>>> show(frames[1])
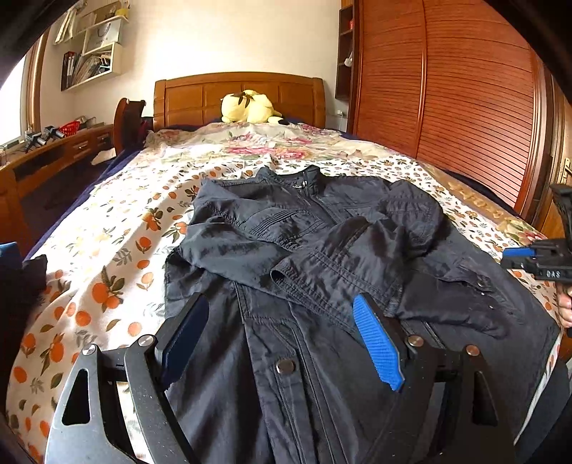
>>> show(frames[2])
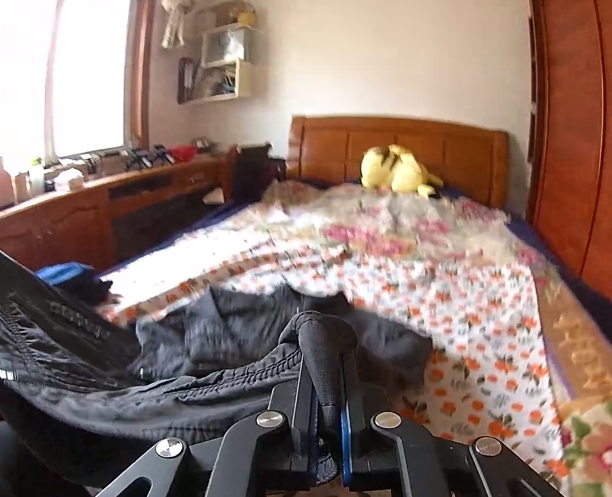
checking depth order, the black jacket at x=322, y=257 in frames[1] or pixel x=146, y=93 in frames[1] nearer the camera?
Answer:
The black jacket at x=322, y=257 in frames[1]
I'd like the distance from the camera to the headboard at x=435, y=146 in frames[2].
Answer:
Approx. 188.0 centimetres
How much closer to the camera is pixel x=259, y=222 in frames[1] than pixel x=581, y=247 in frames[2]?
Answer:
49.6 centimetres
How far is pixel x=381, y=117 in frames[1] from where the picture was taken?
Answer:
Approx. 120.0 centimetres
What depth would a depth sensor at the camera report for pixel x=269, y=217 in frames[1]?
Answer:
Approx. 34.7 centimetres
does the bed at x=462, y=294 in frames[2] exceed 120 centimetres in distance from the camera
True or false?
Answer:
False
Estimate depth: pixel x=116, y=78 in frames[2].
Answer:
Approx. 171.5 centimetres
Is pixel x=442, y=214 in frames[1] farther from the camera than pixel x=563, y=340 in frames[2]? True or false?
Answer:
False
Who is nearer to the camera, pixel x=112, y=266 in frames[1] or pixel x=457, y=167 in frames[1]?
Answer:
Pixel x=112, y=266 in frames[1]
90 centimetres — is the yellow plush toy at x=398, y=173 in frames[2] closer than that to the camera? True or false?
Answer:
False
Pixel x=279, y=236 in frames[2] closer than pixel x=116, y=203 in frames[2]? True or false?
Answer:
True
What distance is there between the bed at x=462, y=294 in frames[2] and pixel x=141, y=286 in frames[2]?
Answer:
Approx. 83.2 centimetres
